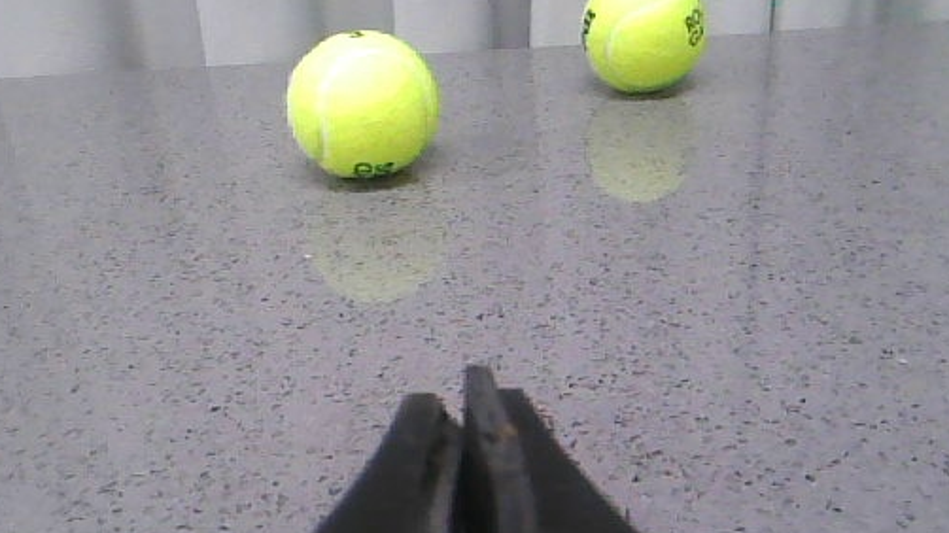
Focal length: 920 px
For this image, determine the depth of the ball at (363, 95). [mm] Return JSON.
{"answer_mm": 415}
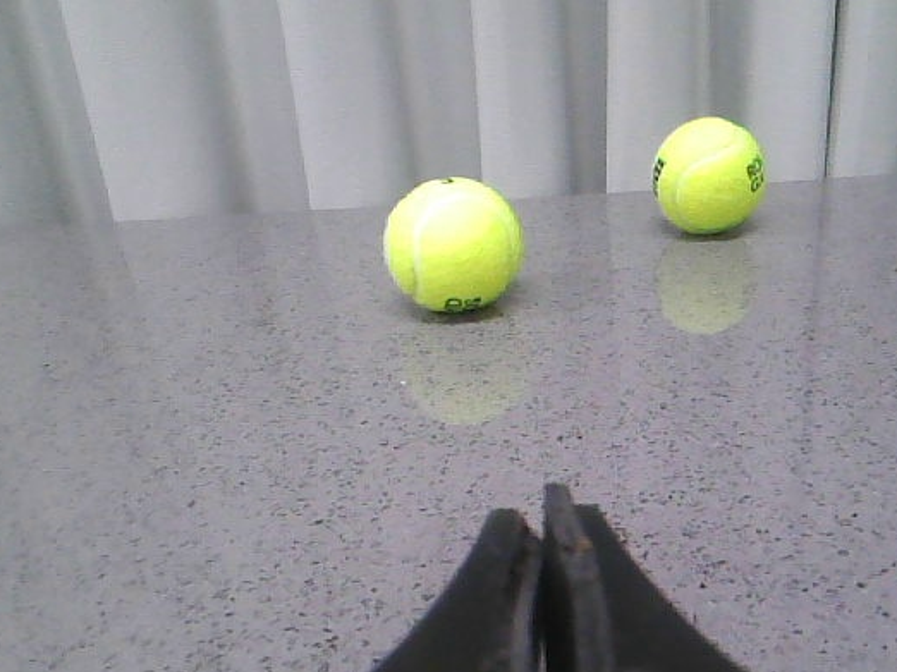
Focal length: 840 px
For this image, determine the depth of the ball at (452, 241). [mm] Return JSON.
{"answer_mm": 414}
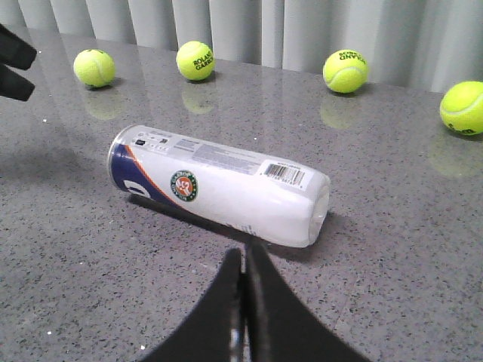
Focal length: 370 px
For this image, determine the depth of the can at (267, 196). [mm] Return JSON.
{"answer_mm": 302}
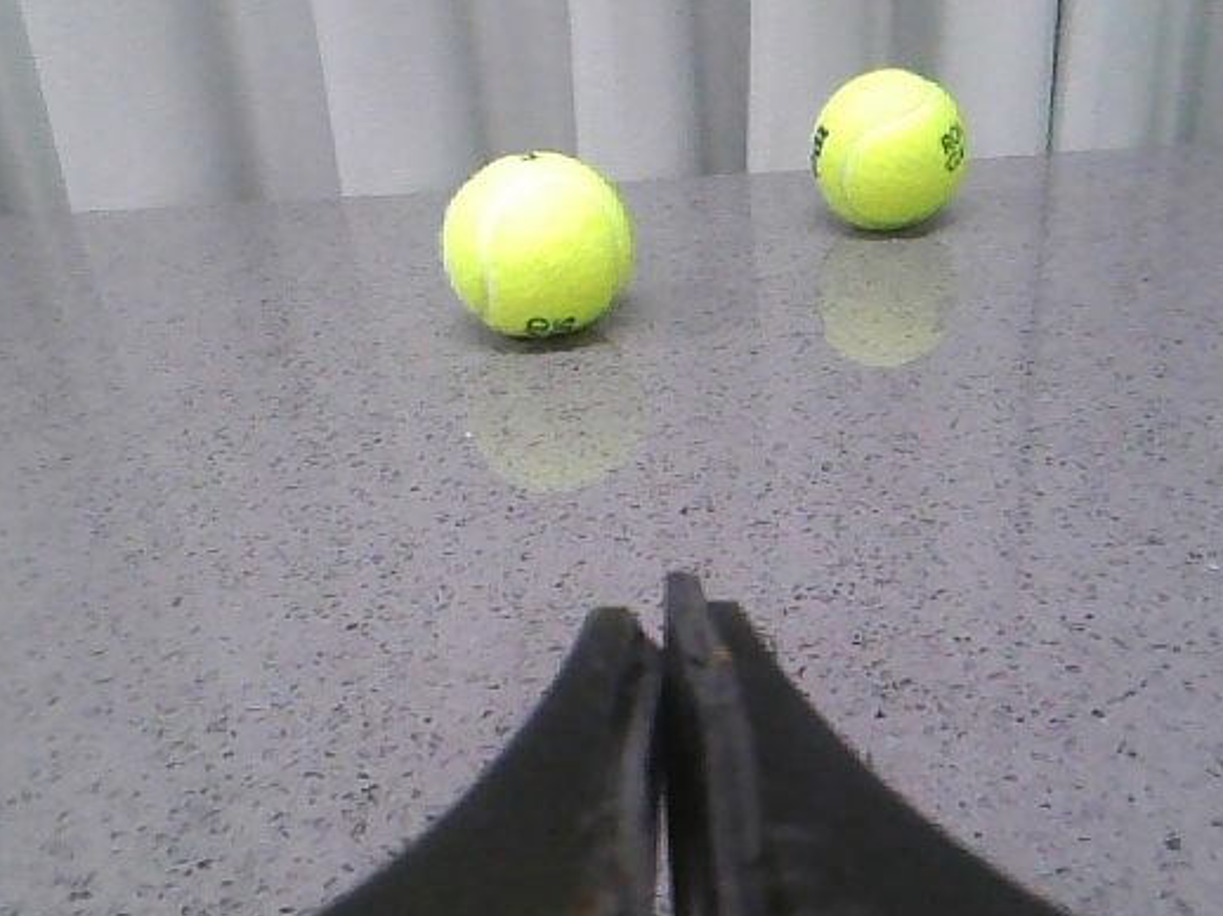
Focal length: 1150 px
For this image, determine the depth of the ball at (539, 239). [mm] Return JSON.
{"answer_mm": 414}
